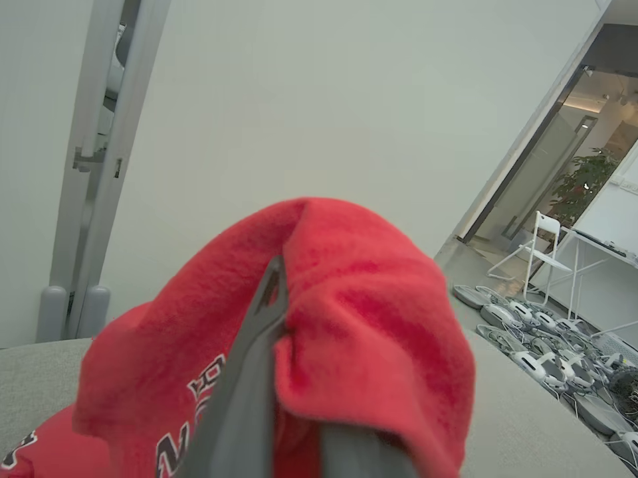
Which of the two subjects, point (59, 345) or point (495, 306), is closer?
point (59, 345)

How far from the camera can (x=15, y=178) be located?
42.4 cm

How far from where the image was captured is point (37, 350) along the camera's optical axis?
309 millimetres

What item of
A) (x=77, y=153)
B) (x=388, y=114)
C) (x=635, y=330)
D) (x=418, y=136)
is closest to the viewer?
(x=77, y=153)

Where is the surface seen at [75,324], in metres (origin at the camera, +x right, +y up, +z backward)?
(-0.478, -0.171, -0.589)

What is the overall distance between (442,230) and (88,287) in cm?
94.8

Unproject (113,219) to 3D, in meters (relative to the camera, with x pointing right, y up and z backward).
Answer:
(-0.357, 0.034, -0.533)

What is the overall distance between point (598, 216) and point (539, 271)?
647 mm

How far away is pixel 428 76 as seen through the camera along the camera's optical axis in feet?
2.26

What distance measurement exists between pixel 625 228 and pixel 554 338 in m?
1.38

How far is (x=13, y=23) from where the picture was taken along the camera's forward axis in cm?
33.5

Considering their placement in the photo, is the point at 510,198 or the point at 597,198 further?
the point at 510,198

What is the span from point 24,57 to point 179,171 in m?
0.25

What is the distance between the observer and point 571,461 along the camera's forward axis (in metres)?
0.58

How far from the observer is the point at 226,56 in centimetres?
47.5

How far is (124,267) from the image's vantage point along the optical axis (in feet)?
1.94

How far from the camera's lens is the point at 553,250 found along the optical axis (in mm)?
3001
